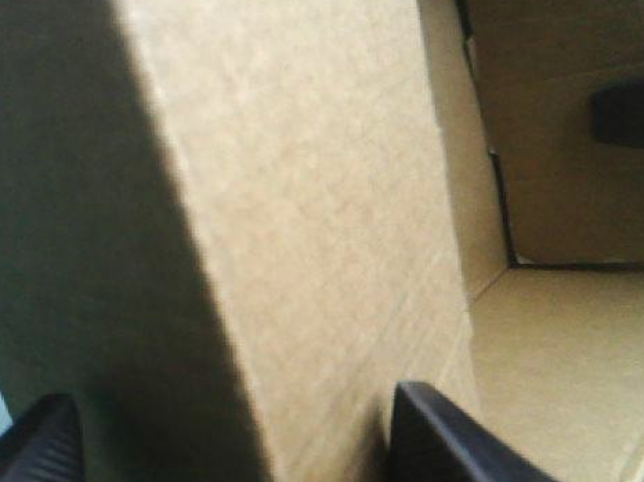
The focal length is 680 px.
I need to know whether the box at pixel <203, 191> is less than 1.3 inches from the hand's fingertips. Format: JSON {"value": false}
